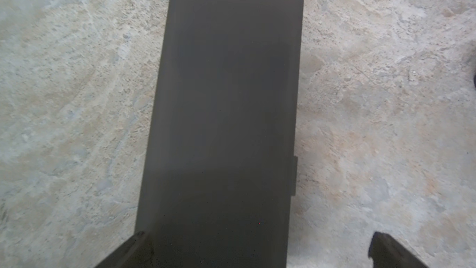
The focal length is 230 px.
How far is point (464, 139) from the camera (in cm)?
15.1
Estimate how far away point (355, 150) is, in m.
0.14
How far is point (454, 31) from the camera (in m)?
0.16
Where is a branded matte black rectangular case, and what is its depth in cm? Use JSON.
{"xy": [218, 187], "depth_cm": 10.5}
